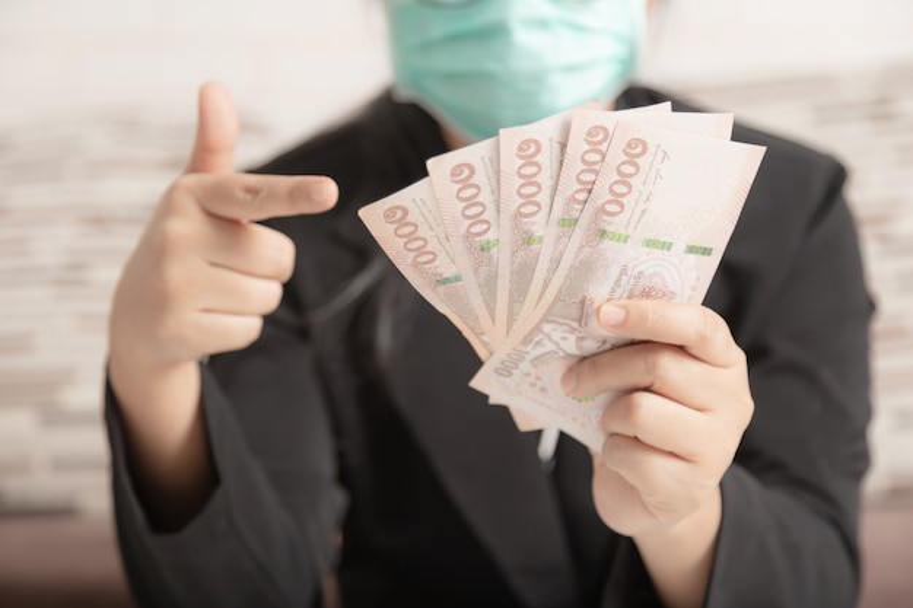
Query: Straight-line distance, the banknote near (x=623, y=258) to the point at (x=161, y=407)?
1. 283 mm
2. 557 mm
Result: 1
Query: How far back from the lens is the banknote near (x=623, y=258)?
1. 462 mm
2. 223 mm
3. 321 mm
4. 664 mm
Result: 4
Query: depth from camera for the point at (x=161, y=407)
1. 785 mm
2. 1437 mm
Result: 1
